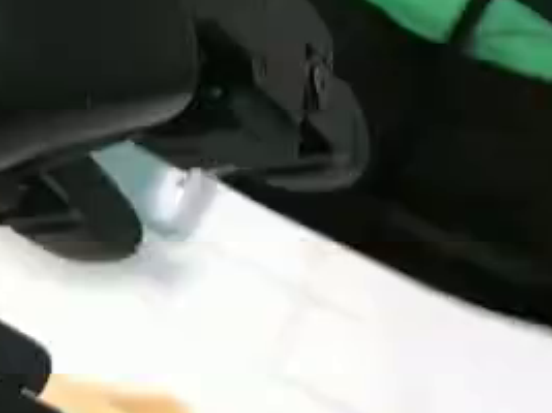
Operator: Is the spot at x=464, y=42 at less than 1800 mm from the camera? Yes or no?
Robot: yes
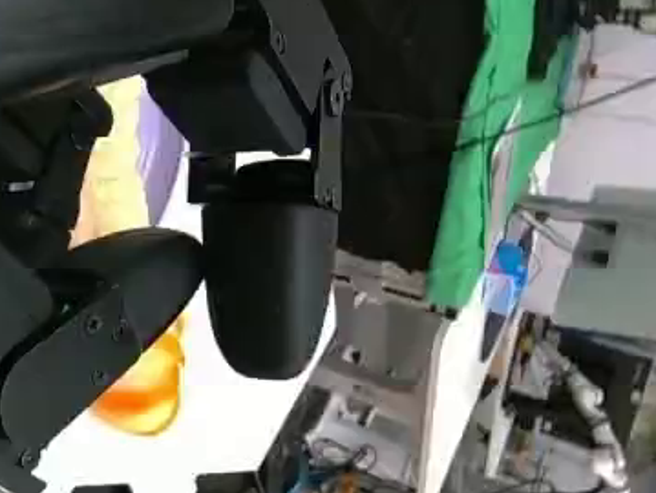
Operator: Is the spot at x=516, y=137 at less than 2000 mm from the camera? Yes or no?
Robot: yes
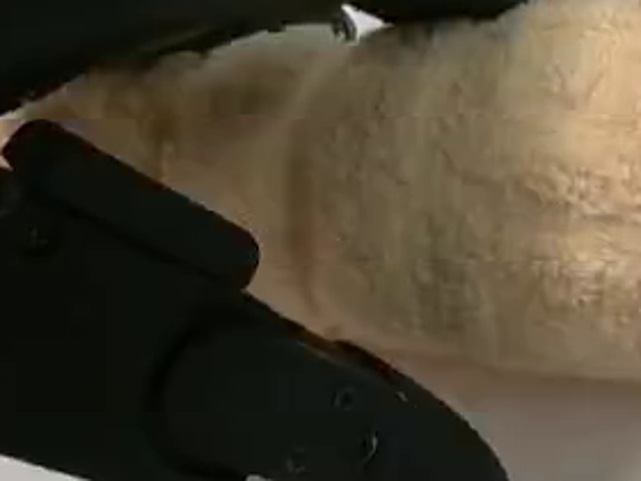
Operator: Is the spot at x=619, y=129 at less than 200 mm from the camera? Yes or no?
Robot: yes
